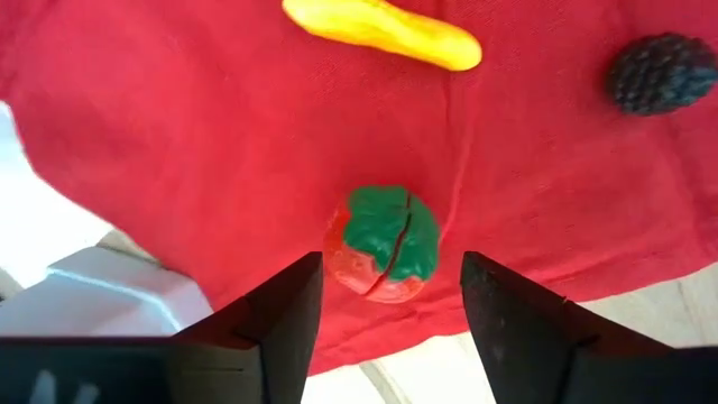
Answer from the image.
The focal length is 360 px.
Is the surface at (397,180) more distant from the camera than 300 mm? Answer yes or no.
No
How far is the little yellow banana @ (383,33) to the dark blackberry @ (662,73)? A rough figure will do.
78 mm
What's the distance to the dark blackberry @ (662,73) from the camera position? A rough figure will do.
95 mm
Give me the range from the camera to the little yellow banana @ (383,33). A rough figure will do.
115 mm
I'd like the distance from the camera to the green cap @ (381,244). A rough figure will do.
117 mm
